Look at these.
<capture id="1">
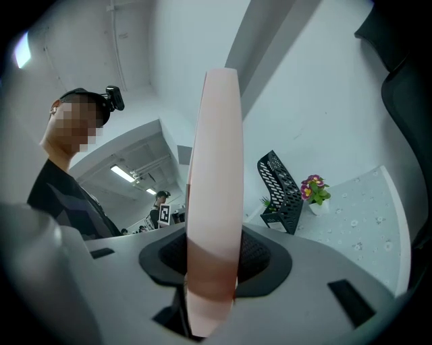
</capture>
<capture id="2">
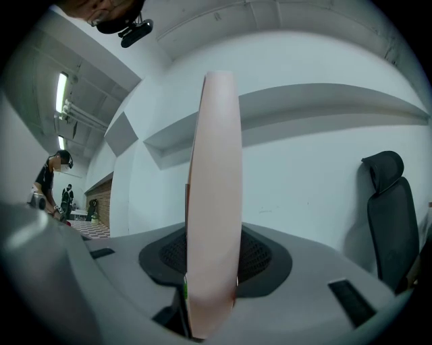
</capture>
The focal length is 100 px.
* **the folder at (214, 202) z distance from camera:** 3.0 in.
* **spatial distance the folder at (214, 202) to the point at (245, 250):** 2.0 in.
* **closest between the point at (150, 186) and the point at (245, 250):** The point at (245, 250).
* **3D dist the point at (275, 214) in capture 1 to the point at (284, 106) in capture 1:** 19.2 in.
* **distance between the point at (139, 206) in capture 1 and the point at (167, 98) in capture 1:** 211.3 in.
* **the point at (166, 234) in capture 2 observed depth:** 2.6 in.
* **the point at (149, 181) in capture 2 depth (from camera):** 21.6 in.
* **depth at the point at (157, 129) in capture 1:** 47.3 in.
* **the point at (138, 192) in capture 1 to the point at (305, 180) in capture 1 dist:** 225.8 in.
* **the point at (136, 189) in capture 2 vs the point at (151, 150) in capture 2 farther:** The point at (151, 150) in capture 2.
